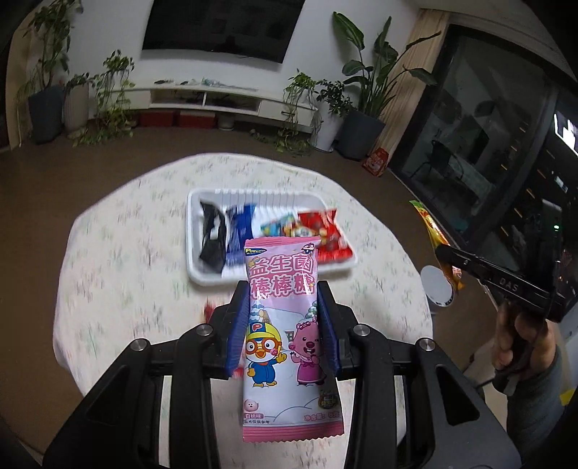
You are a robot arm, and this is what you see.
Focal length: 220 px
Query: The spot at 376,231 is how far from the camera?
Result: 55.9 centimetres
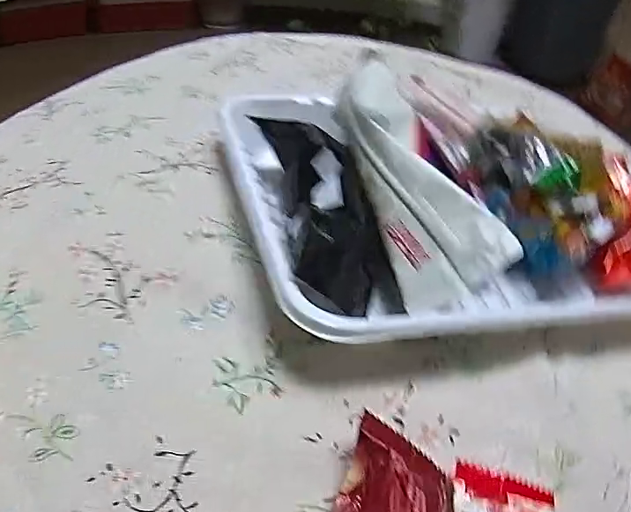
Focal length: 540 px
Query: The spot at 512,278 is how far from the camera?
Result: 31.3 centimetres
